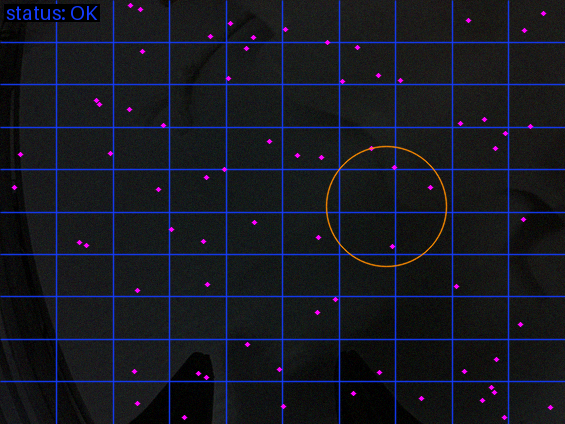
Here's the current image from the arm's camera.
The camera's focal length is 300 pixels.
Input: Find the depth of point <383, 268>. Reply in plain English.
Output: 10.9 centimetres or so.
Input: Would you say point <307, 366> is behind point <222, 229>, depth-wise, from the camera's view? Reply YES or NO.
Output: NO
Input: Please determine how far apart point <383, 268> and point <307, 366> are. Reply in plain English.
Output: I'd say 4.6 centimetres.
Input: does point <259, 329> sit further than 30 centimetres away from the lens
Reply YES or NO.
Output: NO
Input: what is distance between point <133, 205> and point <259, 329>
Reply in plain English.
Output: Roughly 8.3 centimetres in a straight line.
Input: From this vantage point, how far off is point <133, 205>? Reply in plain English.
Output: About 13.6 centimetres.
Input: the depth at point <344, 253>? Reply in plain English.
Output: Close to 11.3 centimetres.
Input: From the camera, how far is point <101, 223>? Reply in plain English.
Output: I'd estimate 13.7 centimetres.
